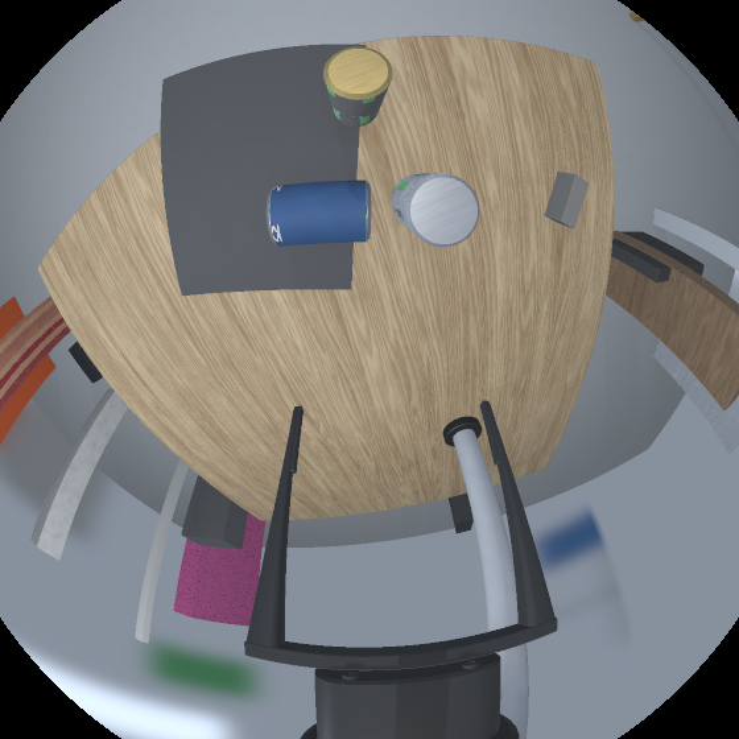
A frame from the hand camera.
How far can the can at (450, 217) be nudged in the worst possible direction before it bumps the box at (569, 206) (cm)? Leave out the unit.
15.7
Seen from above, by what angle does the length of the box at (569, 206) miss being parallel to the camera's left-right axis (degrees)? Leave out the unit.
79
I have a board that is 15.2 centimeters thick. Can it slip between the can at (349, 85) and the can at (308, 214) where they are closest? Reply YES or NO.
NO
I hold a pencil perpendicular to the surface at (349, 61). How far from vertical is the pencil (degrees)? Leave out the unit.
0
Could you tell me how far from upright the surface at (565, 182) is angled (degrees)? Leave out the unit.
1
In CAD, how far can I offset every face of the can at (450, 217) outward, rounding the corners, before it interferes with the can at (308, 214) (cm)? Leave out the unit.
2.9
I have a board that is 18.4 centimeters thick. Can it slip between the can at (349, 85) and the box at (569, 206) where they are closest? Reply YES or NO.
YES
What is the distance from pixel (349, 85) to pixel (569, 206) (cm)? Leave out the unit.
31.4
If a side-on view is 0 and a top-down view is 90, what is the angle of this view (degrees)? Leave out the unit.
51
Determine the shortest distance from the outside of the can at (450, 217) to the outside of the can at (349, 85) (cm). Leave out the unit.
8.3
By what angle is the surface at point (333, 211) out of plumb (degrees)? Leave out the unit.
83
